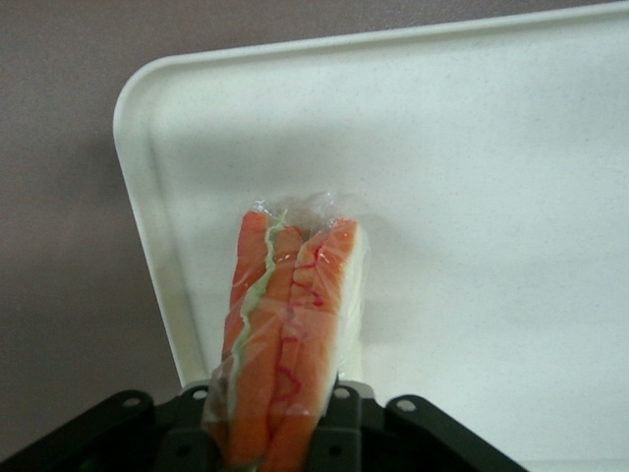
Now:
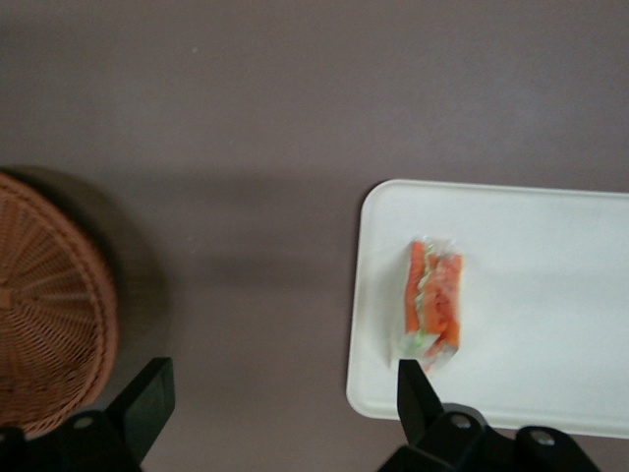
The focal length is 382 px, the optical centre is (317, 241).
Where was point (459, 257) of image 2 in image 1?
[347, 224]
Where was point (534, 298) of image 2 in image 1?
[512, 284]
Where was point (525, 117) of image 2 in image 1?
out of view
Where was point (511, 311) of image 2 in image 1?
[470, 314]
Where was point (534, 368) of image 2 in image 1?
[528, 408]
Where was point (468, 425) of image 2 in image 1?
on the gripper
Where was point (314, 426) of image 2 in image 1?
out of view
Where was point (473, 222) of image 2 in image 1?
[359, 148]
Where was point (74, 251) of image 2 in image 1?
out of view
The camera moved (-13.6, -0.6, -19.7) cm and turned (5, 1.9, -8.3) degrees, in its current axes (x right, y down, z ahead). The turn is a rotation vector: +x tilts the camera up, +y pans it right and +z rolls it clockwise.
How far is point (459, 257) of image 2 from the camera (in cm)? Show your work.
In image 1: (347, 224)
Lens distortion: small
Corrected for the turn = (347, 224) rotated by (-5, -1.9, 8.3) degrees = (334, 261)
Shift in x = 334 − 459 = -125 px
Pixels from centre = 334 − 317 = 17 px
Depth = (focal length × move right − pixels from centre × move ahead) ÷ shift = (382 × (-13.6) − 17 × (-19.7)) ÷ (-125) = (-5195.2 − (-334.9)) ÷ (-125) = -4860.3 ÷ (-125) = 38.9 cm
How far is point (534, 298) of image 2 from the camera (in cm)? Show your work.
In image 1: (512, 284)
Lens distortion: small
Corrected for the turn = (512, 284) rotated by (-5, -1.9, 8.3) degrees = (489, 344)
Shift in y = 344 − 298 = 46 px
Pixels from centre = 344 − 241 = 103 px
Depth = (focal length × move down − pixels from centre × move ahead) ÷ shift = (382 × (-0.6) − 103 × (-19.7)) ÷ 46 = (-229.2 − (-2029.1)) ÷ 46 = 1799.9 ÷ 46 = 39.1 cm
